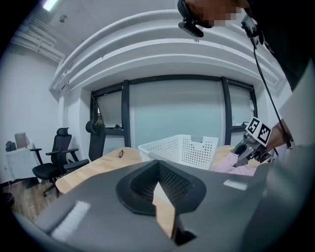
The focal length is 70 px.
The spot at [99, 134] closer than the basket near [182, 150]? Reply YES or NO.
NO
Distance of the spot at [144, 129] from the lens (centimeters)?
I'd say 125.0 cm.
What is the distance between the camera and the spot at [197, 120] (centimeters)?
I'd say 111.6 cm.
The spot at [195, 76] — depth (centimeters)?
That's 101.9 cm.
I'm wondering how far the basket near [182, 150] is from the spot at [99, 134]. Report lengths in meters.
Roughly 0.908 m.
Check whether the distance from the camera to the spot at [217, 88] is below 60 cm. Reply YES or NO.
NO
